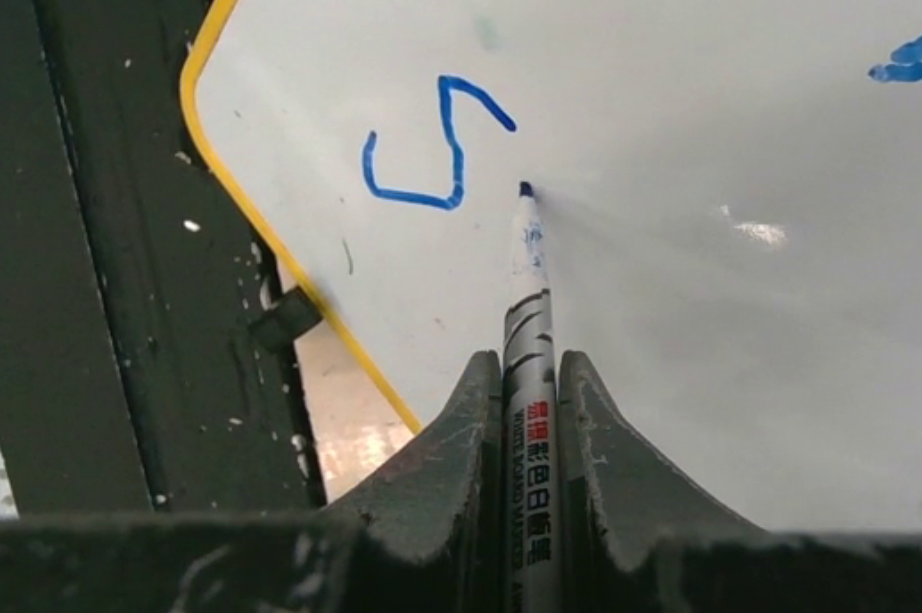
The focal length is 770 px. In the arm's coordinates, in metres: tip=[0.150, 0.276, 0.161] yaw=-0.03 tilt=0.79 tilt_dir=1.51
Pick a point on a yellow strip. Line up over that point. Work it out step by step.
Yellow strip: at (189, 72)
Where the gripper would land: (535, 282)
Gap right in the picture ≈ -0.111 m
Gap up in the picture ≈ 0.073 m
Picture right, in the arm's axes = (cos(yaw), sin(yaw)) = (cos(-0.03), sin(-0.03)) = (1.000, -0.030)
Picture up, in the arm's axes = (-sin(yaw), cos(yaw)) = (0.030, 1.000)
Move = gap right × picture right + gap up × picture up = -0.111 × (1.000, -0.030) + 0.073 × (0.030, 1.000) = (-0.109, 0.076) m
Goal = tip + move = (0.150, 0.276) + (-0.109, 0.076) = (0.041, 0.352) m
Distance to move = √((-0.109)² + 0.076²) = 0.133 m
Lined up already (within 0.02 m)? 0.133 ≥ 0.02, so no
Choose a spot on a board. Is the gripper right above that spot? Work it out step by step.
Board: at (883, 75)
Where the gripper would land: (535, 282)
Gap right in the picture ≈ 0.060 m
Gap up in the picture ≈ 0.055 m
Picture right, in the arm's axes = (cos(yaw), sin(yaw)) = (cos(-0.03), sin(-0.03)) = (1.000, -0.030)
Picture up, in the arm's axes = (-sin(yaw), cos(yaw)) = (0.030, 1.000)
Move = gap right × picture right + gap up × picture up = 0.060 × (1.000, -0.030) + 0.055 × (0.030, 1.000) = (0.062, 0.053) m
Goal = tip + move = (0.150, 0.276) + (0.062, 0.053) = (0.212, 0.329) m
Distance to move = √(0.062² + 0.053²) = 0.082 m
Lined up (within 0.02 m)? 0.082 ≥ 0.02, so no
